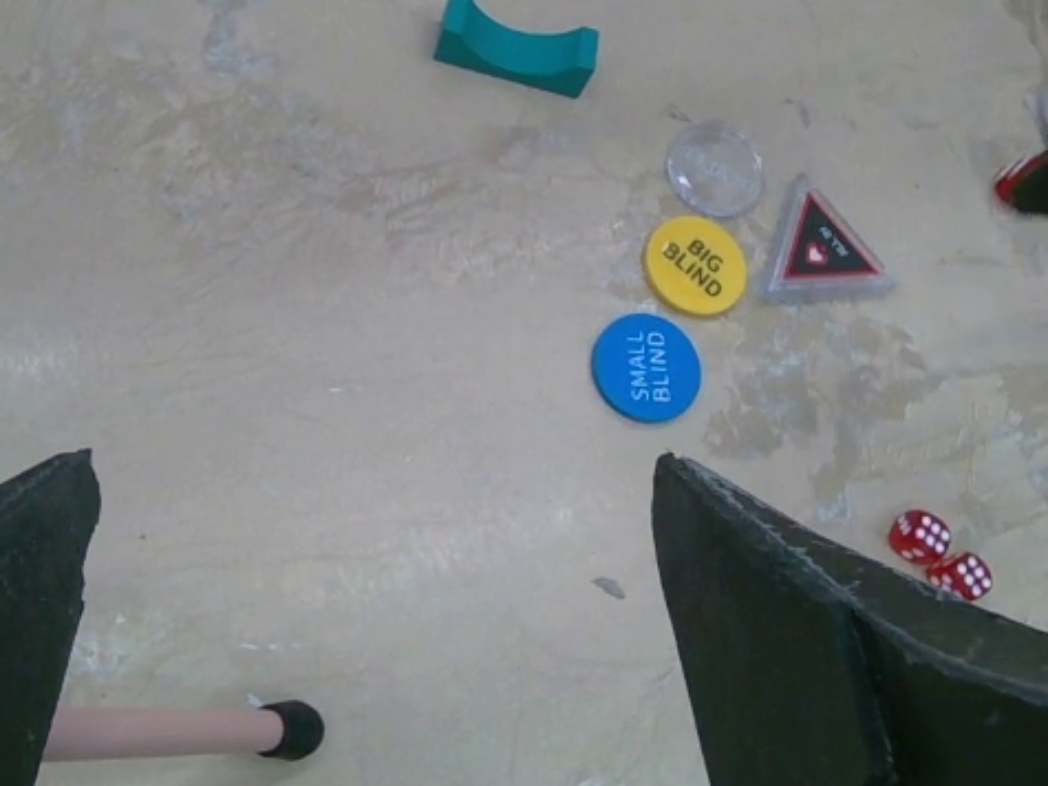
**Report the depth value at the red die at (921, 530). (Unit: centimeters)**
Approx. 40.3cm

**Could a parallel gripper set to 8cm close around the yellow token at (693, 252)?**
Yes

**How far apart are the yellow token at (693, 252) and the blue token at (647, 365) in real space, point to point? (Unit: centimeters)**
Approx. 6.4cm

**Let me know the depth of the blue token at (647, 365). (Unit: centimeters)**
Approx. 42.1cm

